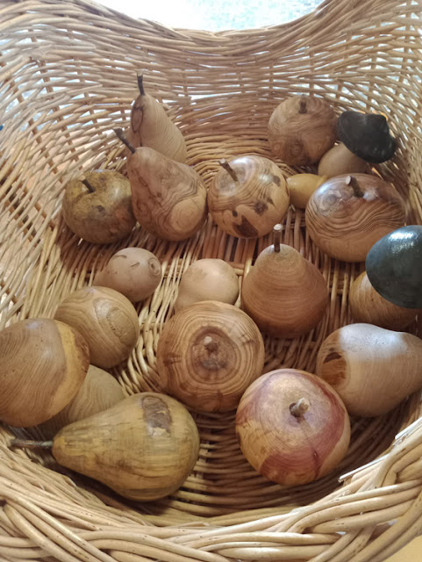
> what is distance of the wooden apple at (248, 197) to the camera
613mm.
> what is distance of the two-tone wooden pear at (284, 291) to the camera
547mm.
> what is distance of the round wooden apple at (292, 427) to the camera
480mm.
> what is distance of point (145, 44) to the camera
675mm.
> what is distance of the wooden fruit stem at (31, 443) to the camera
503mm.
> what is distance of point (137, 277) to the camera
603mm.
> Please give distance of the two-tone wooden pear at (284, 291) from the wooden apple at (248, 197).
102mm.
